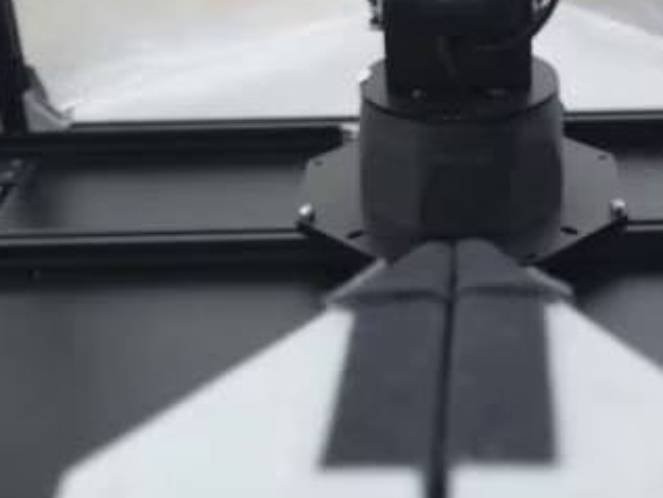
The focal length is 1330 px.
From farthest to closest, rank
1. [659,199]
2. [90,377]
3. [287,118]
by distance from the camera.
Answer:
[287,118] → [659,199] → [90,377]

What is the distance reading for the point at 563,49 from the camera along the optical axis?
1.098m

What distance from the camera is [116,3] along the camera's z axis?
1061 mm

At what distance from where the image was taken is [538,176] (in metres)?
0.771

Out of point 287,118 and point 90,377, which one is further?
point 287,118

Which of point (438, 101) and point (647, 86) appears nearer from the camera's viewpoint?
point (438, 101)

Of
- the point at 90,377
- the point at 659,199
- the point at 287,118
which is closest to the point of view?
the point at 90,377

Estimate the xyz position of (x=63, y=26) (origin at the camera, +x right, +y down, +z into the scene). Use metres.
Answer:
(-0.207, -0.173, 1.062)

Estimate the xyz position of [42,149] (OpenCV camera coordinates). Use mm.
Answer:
(-205, -71, 973)

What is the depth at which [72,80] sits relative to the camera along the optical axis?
3.513 ft

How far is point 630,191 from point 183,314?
30.1 cm

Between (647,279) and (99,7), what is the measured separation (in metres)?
0.512

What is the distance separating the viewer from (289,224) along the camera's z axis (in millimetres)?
846

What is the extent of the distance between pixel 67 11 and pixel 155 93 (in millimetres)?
92

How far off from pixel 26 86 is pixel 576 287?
0.467 m

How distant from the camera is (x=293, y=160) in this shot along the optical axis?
37.09 inches

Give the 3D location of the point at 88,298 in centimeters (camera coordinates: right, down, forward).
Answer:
(-14.0, 2.9, 78.5)

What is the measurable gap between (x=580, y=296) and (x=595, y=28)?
43.5 centimetres

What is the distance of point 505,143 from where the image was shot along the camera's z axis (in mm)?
752

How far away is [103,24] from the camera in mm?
1066

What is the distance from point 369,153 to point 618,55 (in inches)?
14.71

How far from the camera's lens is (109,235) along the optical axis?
2.714ft
